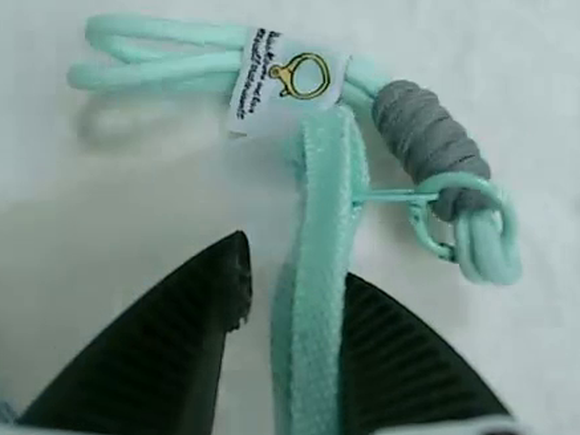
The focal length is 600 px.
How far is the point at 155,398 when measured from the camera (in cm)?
9.1

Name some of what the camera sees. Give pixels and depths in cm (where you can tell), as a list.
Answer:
- grey knot [422, 120]: 14.8 cm
- white label [290, 80]: 16.6 cm
- mint border band [315, 299]

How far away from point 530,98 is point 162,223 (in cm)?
10.9

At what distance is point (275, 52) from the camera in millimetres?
167

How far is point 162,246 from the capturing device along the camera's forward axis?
0.176 m

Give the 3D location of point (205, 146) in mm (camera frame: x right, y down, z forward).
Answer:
(-25, -21, 176)

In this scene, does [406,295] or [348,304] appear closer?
[348,304]

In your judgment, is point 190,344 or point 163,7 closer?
point 190,344

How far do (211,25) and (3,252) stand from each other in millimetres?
94

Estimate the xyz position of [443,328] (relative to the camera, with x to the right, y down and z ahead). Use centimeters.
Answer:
(4.1, 2.9, 15.9)

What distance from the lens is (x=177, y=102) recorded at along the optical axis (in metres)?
0.179

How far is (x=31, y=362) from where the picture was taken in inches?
7.11

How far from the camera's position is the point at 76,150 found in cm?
18.4

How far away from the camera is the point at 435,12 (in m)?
0.166

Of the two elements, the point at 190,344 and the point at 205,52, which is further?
the point at 205,52

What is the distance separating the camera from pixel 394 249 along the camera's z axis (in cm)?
16.3

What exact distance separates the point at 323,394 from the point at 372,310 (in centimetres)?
1.8

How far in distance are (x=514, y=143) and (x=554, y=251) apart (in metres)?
0.030
